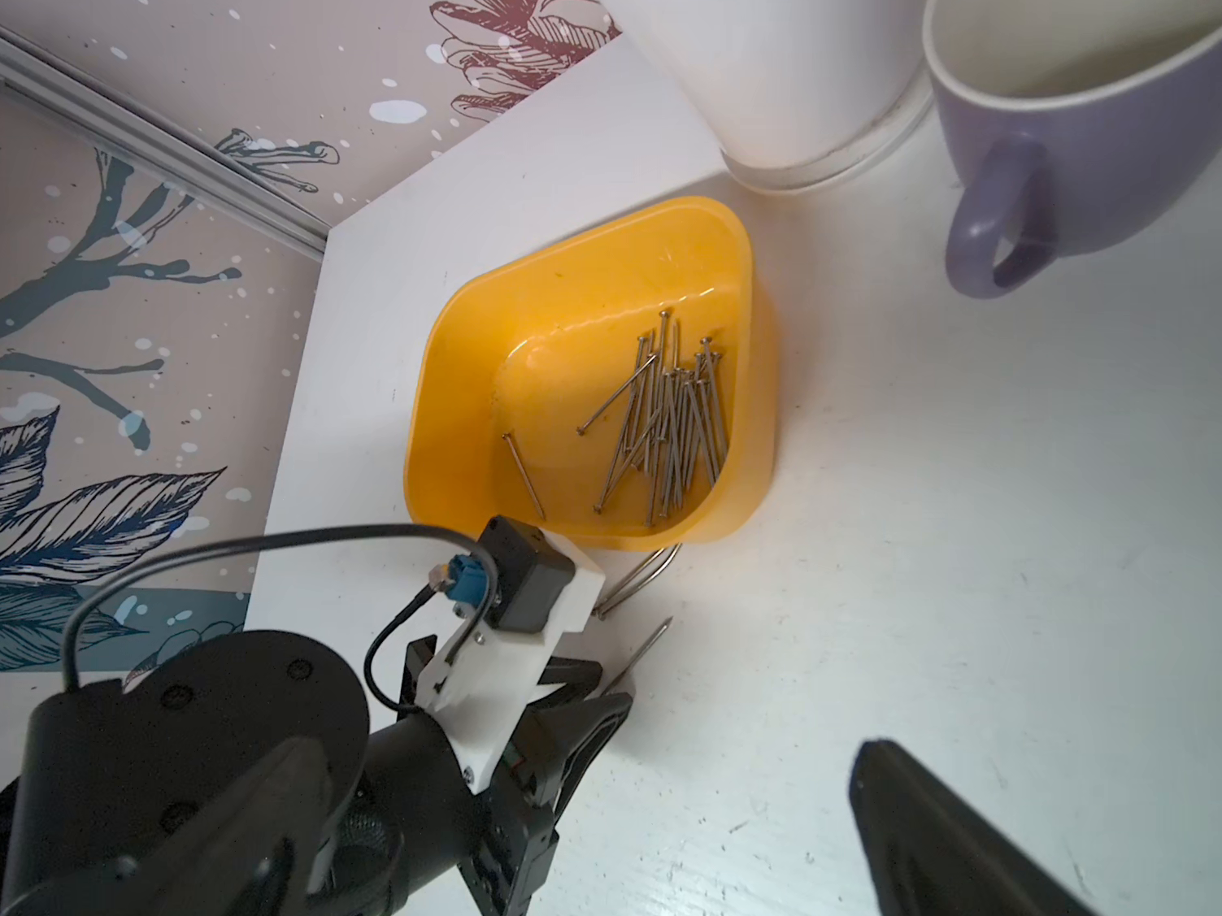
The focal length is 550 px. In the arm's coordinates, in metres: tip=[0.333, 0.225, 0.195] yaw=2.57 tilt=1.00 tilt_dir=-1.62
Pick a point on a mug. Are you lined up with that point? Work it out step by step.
Mug: at (1047, 137)
Going straight down, the gripper lands at: (855, 713)
Error right in the image ≈ 0.096 m
Error up in the image ≈ 0.148 m
Image right, in the arm's axes = (cos(yaw), sin(yaw)) = (cos(2.57), sin(2.57)) = (-0.841, 0.541)
Image up, in the arm's axes = (-sin(yaw), cos(yaw)) = (-0.541, -0.841)
Move = error right × image right + error up × image up = 0.096 × (-0.841, 0.541) + 0.148 × (-0.541, -0.841) = (-0.161, -0.073) m
New position = tip + move = (0.333, 0.225) + (-0.161, -0.073) = (0.172, 0.152) m
Distance to move = √((-0.161)² + (-0.073)²) = 0.177 m
Lined up (within 0.02 m)? 0.177 ≥ 0.02, so no
